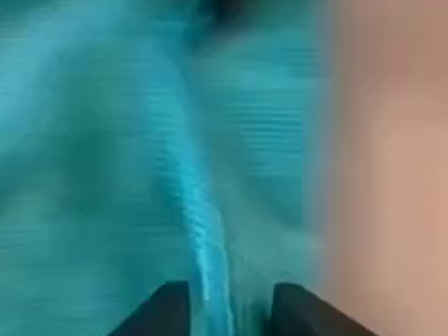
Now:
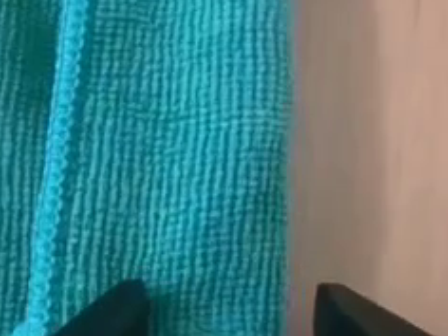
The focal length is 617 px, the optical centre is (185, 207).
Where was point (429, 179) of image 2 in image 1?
[403, 321]
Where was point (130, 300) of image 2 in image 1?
on the gripper
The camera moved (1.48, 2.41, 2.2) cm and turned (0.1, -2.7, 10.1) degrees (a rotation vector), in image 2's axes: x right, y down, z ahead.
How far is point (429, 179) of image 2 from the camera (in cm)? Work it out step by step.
Match in image 1: (403, 321)
Lens distortion: small
With the camera's turn undone = (403, 321) rotated by (-0.1, 2.7, -10.1) degrees = (453, 281)
Shift in y = 281 - 179 = 102 px
Pixels from centre = 281 - 207 = 74 px
Depth = (focal length * move down - pixels from centre * move ahead) / shift = (617 * 2.41 - 74 * 2.2) / 102 = (1486.97 - 162.8) / 102 = 1324.17 / 102 = 13.0 cm
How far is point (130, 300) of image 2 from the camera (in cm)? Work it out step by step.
Match in image 1: it moves with the camera, so can't triangulate
Depth by eye: about 9.6 cm
